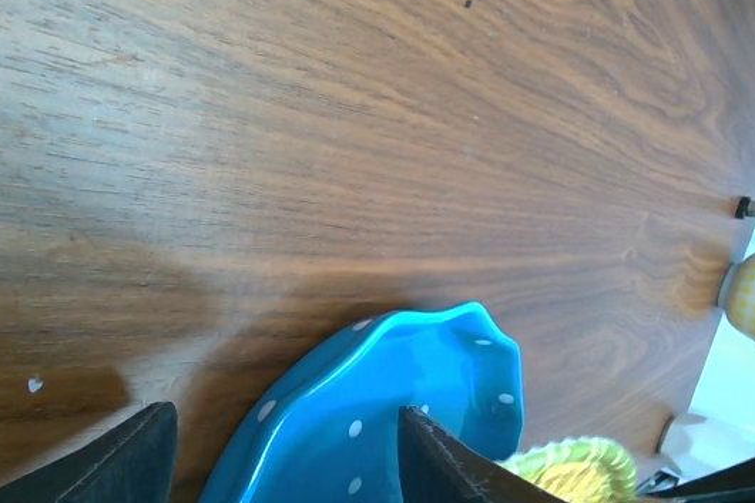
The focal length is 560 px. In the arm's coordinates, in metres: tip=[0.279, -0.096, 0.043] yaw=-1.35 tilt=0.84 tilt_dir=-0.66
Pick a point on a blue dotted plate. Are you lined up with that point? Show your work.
Blue dotted plate: pixel (302, 488)
Where the gripper would land, going straight down: (217, 374)
Error right in the image ≈ 0.028 m
Error up in the image ≈ -0.051 m
Image right, in the arm's axes = (cos(yaw), sin(yaw)) = (cos(-1.35), sin(-1.35)) = (0.219, -0.976)
Image up, in the arm's axes = (-sin(yaw), cos(yaw)) = (0.976, 0.219)
Move = error right × image right + error up × image up = 0.028 × (0.219, -0.976) + (-0.051) × (0.976, 0.219) = (-0.044, -0.038) m
New position = tip + move = (0.279, -0.096) + (-0.044, -0.038) = (0.235, -0.134) m
Length of the move = √((-0.044)² + (-0.038)²) = 0.058 m
Lined up (within 0.02 m)? 0.058 ≥ 0.02, so no
